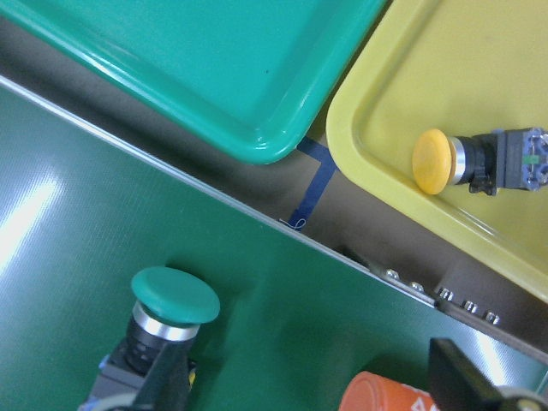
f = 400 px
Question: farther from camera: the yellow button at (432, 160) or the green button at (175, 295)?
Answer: the yellow button

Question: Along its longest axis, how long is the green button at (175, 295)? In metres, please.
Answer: roughly 0.039 metres

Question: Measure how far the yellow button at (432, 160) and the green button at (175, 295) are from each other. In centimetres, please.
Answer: roughly 15.8 centimetres

